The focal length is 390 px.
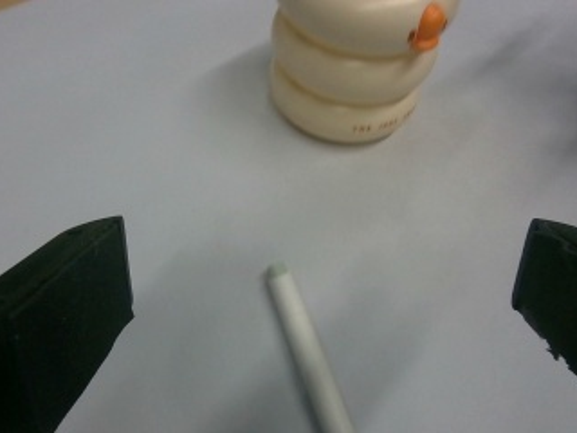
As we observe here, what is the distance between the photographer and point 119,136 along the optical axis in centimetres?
25.6

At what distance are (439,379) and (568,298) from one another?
13.3cm

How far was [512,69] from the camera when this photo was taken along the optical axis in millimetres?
330

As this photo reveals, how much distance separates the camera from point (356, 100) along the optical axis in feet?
0.747

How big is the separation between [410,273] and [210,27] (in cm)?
25.8

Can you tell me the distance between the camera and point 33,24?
0.312m

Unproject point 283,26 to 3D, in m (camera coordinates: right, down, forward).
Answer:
(-0.003, -0.109, 0.223)

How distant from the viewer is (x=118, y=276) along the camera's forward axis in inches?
3.16

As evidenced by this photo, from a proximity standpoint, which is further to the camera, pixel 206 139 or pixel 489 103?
pixel 489 103

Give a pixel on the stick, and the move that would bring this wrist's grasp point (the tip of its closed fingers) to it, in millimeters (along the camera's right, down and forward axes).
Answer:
(303,343), offset (-1, 53, 74)

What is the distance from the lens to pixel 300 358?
0.606 ft

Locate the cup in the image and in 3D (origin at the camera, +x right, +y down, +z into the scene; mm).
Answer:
[354,73], at (36, -78, 214)

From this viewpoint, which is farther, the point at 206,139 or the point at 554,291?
the point at 206,139

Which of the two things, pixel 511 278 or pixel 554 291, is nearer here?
pixel 554 291

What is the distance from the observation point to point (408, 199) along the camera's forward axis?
24.6cm

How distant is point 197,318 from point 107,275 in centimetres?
12.5

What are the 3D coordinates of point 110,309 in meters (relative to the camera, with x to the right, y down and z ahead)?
(-0.036, 0.019, 0.078)

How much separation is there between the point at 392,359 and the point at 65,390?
0.522 ft

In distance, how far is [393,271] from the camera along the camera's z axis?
0.218 meters
